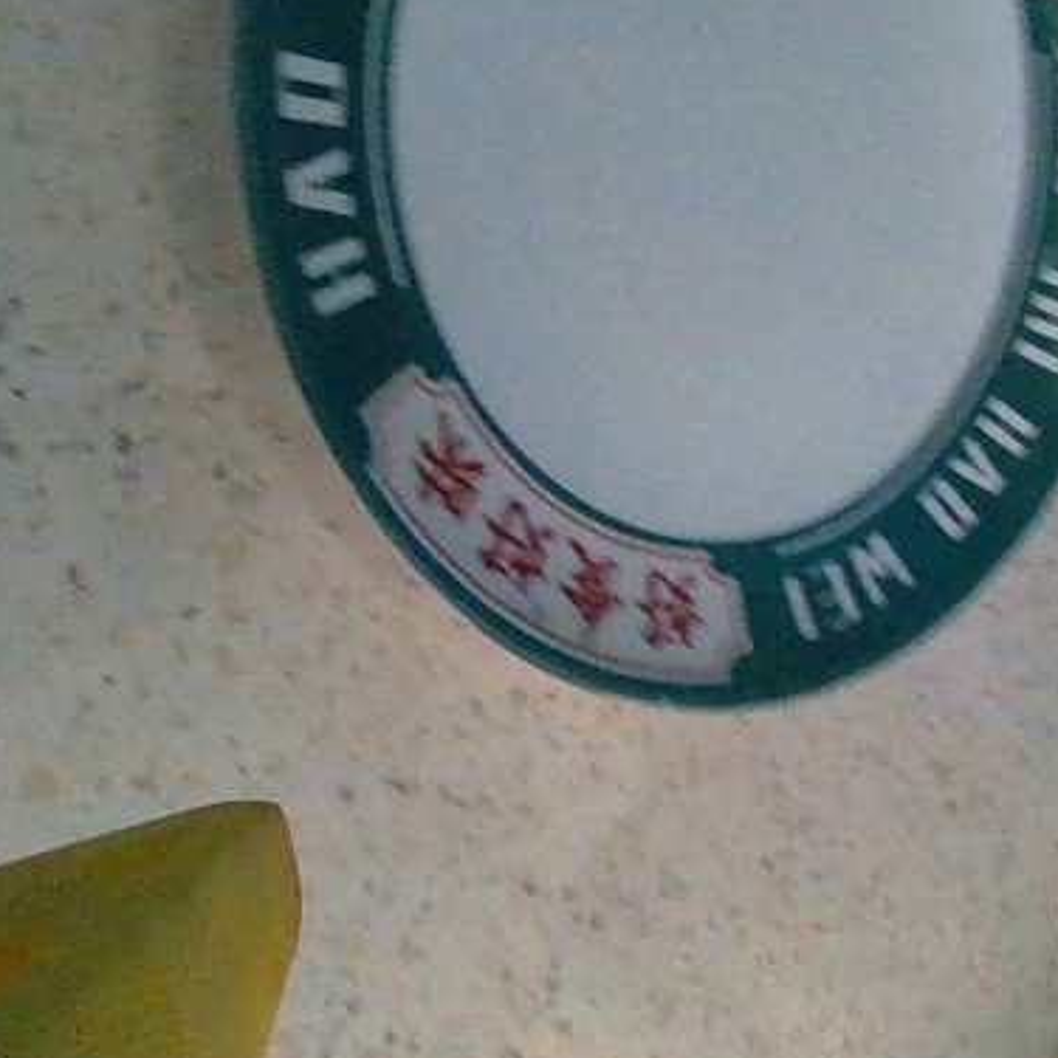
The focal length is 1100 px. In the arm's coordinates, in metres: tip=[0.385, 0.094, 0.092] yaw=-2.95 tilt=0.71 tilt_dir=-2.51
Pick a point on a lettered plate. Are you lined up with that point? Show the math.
Lettered plate: at (698, 131)
Going straight down, the gripper lands at: (334, 624)
Gap right in the picture ≈ 0.058 m
Gap up in the picture ≈ 0.069 m
Picture right, in the arm's axes = (cos(yaw), sin(yaw)) = (cos(-2.95), sin(-2.95)) = (-0.982, -0.190)
Picture up, in the arm's axes = (-sin(yaw), cos(yaw)) = (0.190, -0.982)
Move = gap right * picture right + gap up * picture up = 0.058 * (-0.982, -0.190) + 0.069 * (0.190, -0.982) = (-0.044, -0.079) m
New position = tip + move = (0.385, 0.094) + (-0.044, -0.079) = (0.341, 0.015) m
Distance to move = sqrt((-0.044)^2 + (-0.079)^2) = 0.090 m
Lined up (within 0.02 m)? 0.090 >= 0.02, so no
